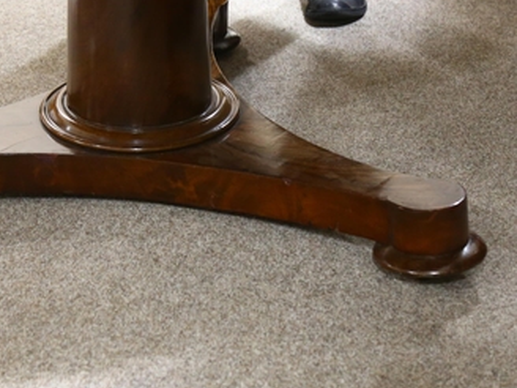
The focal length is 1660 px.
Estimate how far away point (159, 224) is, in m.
1.967
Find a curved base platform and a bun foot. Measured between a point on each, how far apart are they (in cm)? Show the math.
Curved base platform: pixel (134, 108), depth ≈ 196.6 cm
Bun foot: pixel (431, 261), depth ≈ 184.2 cm
Offset across the image ≈ 37.0 cm
Depth offset = 196.6 − 184.2 = 12.4 cm
Distance = √(offset across the image² + depth offset²) = √(37.0² + 12.4²) = 39.0 cm
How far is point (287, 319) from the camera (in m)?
1.824
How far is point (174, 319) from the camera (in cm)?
183.2
